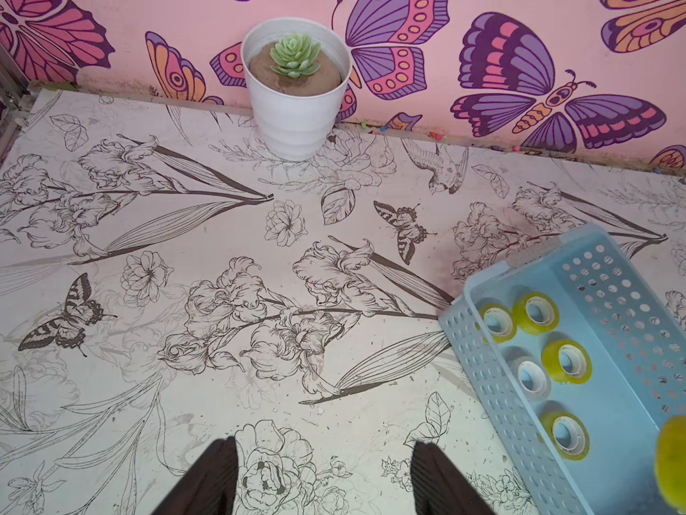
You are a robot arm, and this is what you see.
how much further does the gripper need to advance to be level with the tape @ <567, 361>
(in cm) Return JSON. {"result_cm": 24.5}
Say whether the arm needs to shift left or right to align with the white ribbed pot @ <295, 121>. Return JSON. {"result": "left"}
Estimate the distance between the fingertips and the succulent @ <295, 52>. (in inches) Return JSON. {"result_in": 15.7}
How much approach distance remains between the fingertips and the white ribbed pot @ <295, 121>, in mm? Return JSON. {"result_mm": 350}
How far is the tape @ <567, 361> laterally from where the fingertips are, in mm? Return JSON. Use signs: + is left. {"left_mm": -297}
